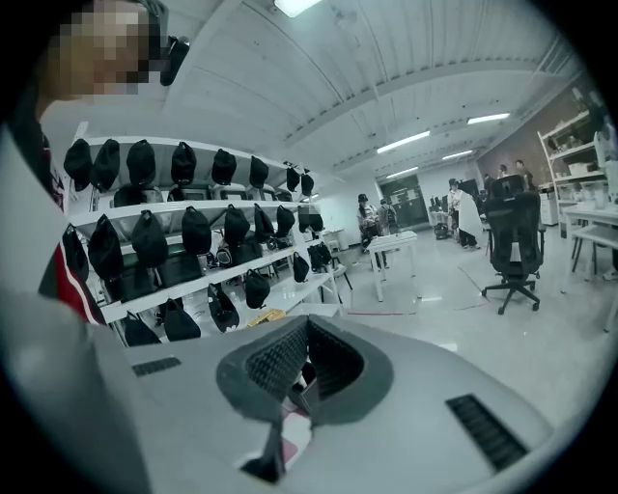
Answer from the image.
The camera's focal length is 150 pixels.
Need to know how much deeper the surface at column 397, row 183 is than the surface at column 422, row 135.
2.27 meters
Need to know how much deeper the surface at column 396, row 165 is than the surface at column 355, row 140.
1.42 meters
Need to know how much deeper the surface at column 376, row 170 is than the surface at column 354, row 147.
1.39 meters
